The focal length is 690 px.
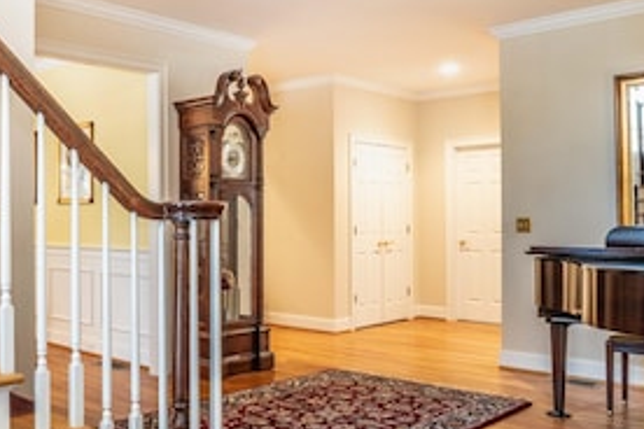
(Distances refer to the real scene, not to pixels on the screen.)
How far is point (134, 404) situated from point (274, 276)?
5.11 metres

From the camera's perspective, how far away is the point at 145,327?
493 cm

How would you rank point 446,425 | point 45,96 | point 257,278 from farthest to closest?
point 257,278
point 446,425
point 45,96

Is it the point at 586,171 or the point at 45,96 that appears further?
the point at 586,171

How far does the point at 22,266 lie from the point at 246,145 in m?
2.45

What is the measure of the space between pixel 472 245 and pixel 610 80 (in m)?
3.04

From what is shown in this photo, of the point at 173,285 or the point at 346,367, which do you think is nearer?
the point at 173,285

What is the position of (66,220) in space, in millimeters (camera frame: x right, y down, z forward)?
(-2189, 47, 5605)

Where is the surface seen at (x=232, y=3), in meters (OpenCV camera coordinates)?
(-0.61, -1.38, 4.48)

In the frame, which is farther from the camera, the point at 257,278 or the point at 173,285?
the point at 257,278

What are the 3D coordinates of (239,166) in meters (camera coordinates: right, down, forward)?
(-0.63, -0.35, 5.03)

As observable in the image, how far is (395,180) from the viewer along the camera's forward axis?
304 inches

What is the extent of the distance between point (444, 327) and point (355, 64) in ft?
9.35

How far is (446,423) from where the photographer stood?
12.6ft

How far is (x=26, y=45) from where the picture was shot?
284 centimetres

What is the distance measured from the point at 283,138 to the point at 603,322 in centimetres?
423

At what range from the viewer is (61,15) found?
4109 millimetres

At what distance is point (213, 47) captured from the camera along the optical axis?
5231 mm

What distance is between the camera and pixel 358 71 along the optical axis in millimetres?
6712

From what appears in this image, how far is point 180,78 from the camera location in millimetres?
4966

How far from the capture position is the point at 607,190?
499 cm

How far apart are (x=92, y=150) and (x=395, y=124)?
608 cm

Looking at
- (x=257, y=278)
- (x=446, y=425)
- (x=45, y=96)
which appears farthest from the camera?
(x=257, y=278)
